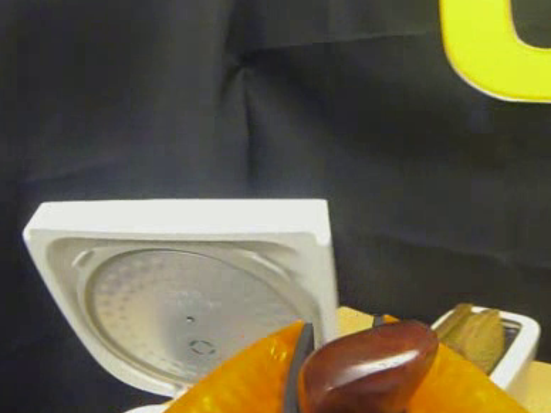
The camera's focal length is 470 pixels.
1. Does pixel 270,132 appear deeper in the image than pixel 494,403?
yes
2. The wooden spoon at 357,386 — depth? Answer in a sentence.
The depth is 8.9 centimetres.
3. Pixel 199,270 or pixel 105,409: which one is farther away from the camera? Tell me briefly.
pixel 105,409
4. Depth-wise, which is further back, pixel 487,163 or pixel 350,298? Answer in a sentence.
That's pixel 350,298.
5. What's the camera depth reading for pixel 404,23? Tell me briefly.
Roughly 63.0 centimetres.
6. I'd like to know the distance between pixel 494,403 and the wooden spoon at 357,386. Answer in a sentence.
They're about 3.5 centimetres apart.
